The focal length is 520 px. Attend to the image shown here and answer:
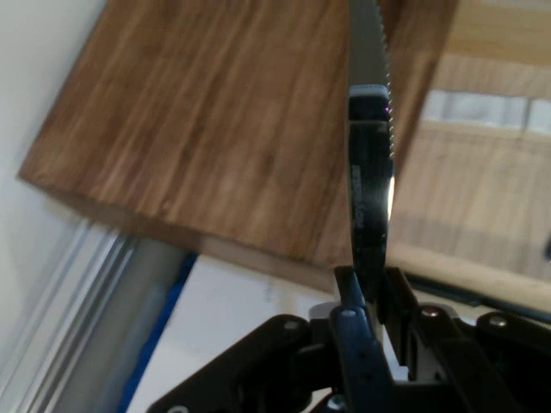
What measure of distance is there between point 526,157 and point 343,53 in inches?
8.81

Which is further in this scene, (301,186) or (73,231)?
(73,231)

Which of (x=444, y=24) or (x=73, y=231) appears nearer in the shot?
(x=444, y=24)

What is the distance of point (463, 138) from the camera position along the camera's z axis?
1.895 feet

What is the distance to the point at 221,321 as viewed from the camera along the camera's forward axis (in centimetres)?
59.7

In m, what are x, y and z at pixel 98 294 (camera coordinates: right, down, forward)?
(-0.227, 0.114, 0.670)

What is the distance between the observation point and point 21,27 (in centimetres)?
54.0

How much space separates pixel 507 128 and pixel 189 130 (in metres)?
0.33

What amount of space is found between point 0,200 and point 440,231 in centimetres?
47.4

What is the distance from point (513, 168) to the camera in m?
0.55

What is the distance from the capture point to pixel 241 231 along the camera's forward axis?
0.49m

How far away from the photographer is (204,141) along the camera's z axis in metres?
0.53

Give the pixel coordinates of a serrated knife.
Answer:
(369, 163)

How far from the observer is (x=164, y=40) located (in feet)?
1.93

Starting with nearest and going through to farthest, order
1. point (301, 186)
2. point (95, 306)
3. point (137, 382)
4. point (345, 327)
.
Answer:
point (345, 327) < point (301, 186) < point (95, 306) < point (137, 382)

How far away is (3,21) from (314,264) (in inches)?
15.37

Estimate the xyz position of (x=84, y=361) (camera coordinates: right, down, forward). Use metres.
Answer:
(-0.251, 0.205, 0.691)

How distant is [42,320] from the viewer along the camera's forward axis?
25.48 inches
